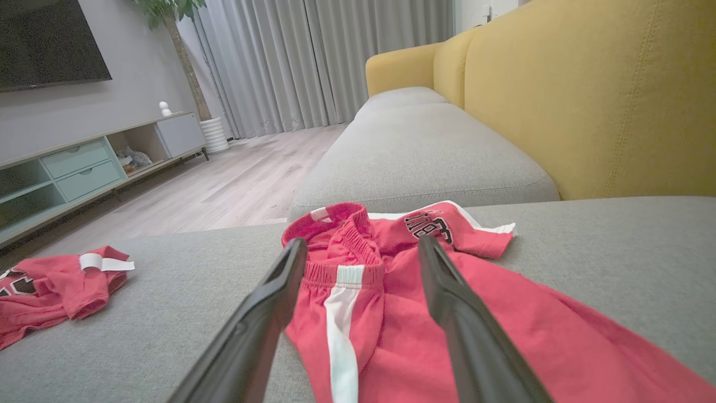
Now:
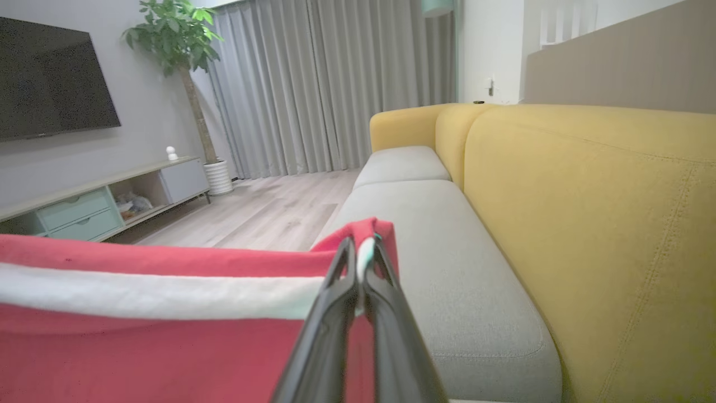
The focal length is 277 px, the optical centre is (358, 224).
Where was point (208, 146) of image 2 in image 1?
[201, 102]
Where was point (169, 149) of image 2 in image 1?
[162, 104]
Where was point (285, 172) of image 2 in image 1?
[281, 129]
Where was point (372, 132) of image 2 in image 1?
[368, 76]
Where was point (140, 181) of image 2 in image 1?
[136, 136]
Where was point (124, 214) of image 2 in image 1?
[125, 167]
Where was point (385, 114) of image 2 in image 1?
[381, 56]
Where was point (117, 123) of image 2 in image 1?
[108, 76]
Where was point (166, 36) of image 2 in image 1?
out of view
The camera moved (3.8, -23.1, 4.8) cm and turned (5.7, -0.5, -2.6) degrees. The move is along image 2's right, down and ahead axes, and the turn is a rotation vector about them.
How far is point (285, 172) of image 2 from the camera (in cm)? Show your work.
In image 1: (281, 129)
Lens distortion: small
Corrected for the turn = (281, 129) rotated by (-5.7, 0.5, 2.6) degrees = (289, 156)
Disparity in y = 156 − 172 = -16 px
Pixels from centre = 156 − 224 = -68 px
Depth = (focal length × move down − pixels from centre × move ahead) / disparity = (277 × (-23.1) − (-68) × 4.8) / (-16) = (-6398.7 − (-326.4)) / (-16) = -6072.3 / (-16) = 379.5 cm
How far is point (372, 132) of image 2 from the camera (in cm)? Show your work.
In image 1: (368, 76)
Lens distortion: small
Corrected for the turn = (368, 76) rotated by (-5.7, 0.5, 2.6) degrees = (376, 110)
Disparity in y = 110 − 132 = -22 px
Pixels from centre = 110 − 224 = -114 px
Depth = (focal length × move down − pixels from centre × move ahead) / disparity = (277 × (-23.1) − (-114) × 4.8) / (-22) = (-6398.7 − (-547.2)) / (-22) = -5851.5 / (-22) = 266.0 cm
